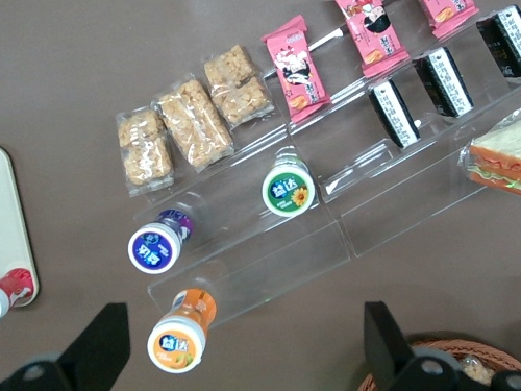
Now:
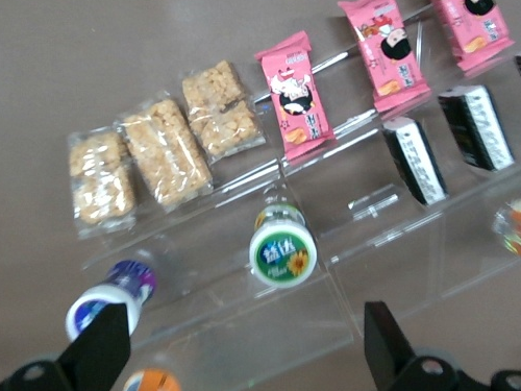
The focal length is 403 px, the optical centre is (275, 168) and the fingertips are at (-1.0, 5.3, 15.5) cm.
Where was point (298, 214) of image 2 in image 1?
[302, 163]
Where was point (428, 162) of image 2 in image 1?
[402, 112]
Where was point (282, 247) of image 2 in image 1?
[287, 184]
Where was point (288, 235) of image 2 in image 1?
[291, 174]
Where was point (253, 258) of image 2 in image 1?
[265, 194]
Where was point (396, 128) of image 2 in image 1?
[374, 87]
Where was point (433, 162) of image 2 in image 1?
[406, 112]
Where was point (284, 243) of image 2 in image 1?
[288, 181]
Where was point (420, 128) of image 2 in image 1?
[393, 85]
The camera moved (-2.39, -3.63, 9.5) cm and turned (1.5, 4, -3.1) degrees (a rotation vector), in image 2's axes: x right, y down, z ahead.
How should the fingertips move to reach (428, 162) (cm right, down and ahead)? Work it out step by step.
Match in image 1: (402, 112)
Lens distortion: small
Without the rotation = (402, 112) rotated by (-1.5, -4, 3.1) degrees = (374, 130)
Disparity in x = 374 - 428 = -54 px
Pixels from centre = 374 - 275 = 99 px
Depth = (focal length * move right - pixels from centre * move ahead) / disparity = (403 * (-2.39) - 99 * 9.5) / (-54) = (-963.17 - 940.5) / (-54) = -1903.67 / (-54) = 35.3 cm
Right of the camera ≈ 13.5 cm
Down from the camera ≈ -0.6 cm
From the fingertips = (right, down, depth) - fingertips = (13.5, -0.6, 35.3) - (-1.0, 5.3, 15.5) = (14.5, -5.9, 19.8) cm
Between the fingers? no
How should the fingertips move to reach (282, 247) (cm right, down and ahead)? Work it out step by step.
Match in image 1: (287, 184)
Lens distortion: small
Without the rotation = (287, 184) rotated by (-1.5, -4, 3.1) degrees = (258, 194)
Disparity in y = 194 - 247 = -53 px
Pixels from centre = 194 - 168 = 26 px
Depth = (focal length * move down - pixels from centre * move ahead) / disparity = (403 * (-3.63) - 26 * 9.5) / (-53) = (-1462.89 - 247) / (-53) = -1709.89 / (-53) = 32.3 cm
Right of the camera = (x - centre x) * depth / focal length = (282 - 275) * 32.3 / 403 = 0.6 cm
Down from the camera = (y - centre y) * depth / focal length = (247 - 168) * 32.3 / 403 = 6.3 cm
From the fingertips = (right, down, depth) - fingertips = (0.6, 6.3, 32.3) - (-1.0, 5.3, 15.5) = (1.6, 1.0, 16.8) cm
Between the fingers? no
